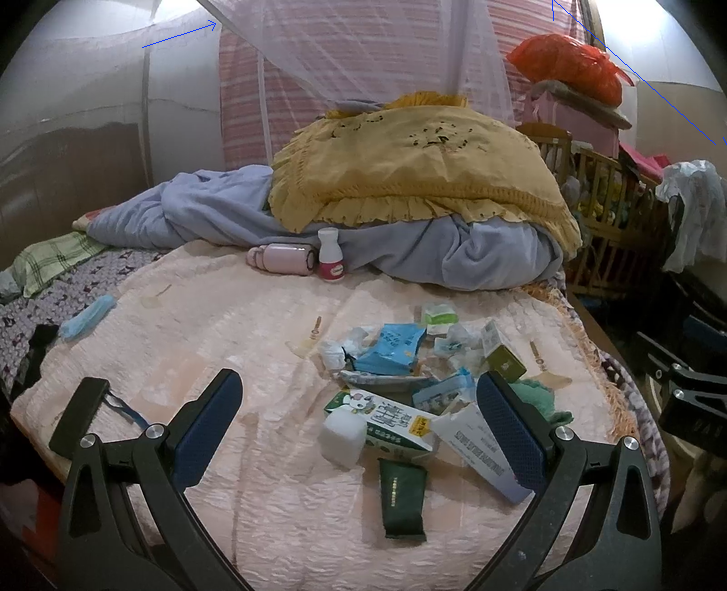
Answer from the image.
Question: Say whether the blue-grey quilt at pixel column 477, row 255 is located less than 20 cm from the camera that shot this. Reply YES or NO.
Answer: NO

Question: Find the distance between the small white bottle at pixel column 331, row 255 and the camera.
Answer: 56.0 cm

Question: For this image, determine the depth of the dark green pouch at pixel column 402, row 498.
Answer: 19.0 cm

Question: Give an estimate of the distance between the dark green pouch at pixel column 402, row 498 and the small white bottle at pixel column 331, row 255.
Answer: 45.9 cm

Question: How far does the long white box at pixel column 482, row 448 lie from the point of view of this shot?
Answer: 20.9 cm

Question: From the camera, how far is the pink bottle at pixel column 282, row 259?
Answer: 58.4 cm

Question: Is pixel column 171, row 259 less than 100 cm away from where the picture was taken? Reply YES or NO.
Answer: YES

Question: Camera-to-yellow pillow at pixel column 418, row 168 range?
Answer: 47.5 cm

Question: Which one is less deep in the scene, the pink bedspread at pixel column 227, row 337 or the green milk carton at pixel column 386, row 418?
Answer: the green milk carton

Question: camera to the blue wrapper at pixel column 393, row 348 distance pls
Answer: 35.6 cm

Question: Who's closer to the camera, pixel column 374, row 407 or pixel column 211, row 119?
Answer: pixel column 374, row 407

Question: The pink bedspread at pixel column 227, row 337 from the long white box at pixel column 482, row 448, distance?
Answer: 39.3 cm

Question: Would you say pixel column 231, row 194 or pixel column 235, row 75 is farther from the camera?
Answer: pixel column 235, row 75

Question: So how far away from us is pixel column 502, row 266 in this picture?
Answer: 43.2 cm

